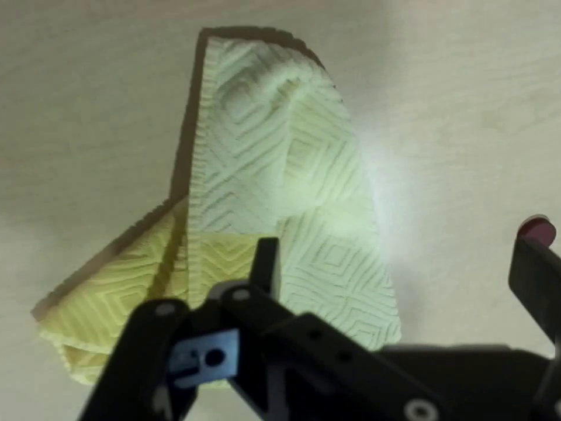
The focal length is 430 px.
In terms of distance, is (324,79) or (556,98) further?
(556,98)

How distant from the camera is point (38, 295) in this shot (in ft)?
1.333

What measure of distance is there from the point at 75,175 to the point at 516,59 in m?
0.381

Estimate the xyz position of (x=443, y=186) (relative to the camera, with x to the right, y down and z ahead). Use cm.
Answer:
(15.8, -2.4, 40.3)

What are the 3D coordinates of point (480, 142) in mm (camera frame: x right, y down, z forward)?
(187, -64, 386)

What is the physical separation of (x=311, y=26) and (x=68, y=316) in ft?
0.996

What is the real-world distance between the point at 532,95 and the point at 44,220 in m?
0.438

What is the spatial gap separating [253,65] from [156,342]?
246 millimetres

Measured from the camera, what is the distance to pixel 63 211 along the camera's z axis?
37.3 cm

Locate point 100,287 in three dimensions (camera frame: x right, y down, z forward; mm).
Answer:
(-147, 64, 366)

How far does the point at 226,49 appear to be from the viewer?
0.306 meters

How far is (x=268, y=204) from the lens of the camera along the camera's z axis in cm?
33.8

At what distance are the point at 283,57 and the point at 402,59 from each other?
0.350ft

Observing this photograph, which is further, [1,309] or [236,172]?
[1,309]

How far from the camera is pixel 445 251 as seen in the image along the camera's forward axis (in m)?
0.438

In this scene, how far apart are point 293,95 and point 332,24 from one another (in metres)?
0.068

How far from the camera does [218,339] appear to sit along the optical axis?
0.348 feet

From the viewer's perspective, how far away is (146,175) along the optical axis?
0.368m

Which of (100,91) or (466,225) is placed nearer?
(100,91)

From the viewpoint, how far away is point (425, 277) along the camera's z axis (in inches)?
17.72

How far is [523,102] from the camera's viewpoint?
374mm
